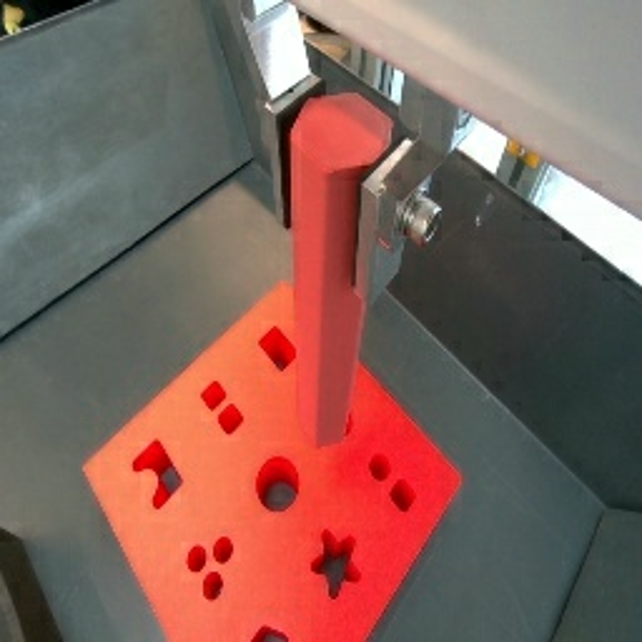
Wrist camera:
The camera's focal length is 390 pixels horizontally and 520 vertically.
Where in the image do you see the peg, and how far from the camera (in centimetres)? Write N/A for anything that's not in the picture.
<327, 302>, 14.8 centimeters
